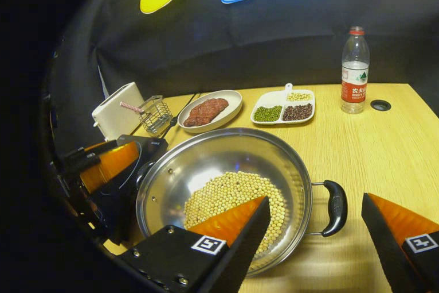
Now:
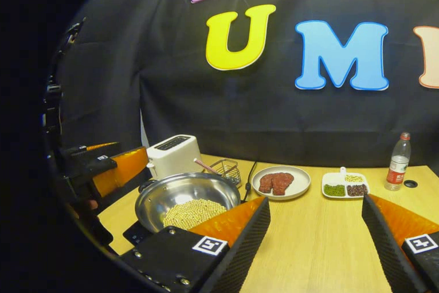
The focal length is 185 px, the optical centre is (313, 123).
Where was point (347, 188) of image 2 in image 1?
[286, 109]
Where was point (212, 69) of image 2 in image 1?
[145, 15]
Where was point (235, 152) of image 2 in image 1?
[176, 88]
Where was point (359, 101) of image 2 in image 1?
[300, 4]
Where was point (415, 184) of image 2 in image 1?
[387, 107]
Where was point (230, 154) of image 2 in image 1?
[172, 92]
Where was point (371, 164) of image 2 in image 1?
[325, 77]
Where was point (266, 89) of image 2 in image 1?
[193, 13]
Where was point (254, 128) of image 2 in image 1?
[189, 58]
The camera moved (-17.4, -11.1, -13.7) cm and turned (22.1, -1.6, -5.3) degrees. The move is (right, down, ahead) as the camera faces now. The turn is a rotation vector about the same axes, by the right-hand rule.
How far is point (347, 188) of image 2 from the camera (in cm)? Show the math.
Match in image 1: (286, 109)
Lens distortion: too large to triangulate
Depth: about 58.0 cm
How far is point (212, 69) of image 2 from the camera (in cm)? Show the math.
Match in image 1: (145, 15)
Lens distortion: too large to triangulate
Depth: about 68.8 cm
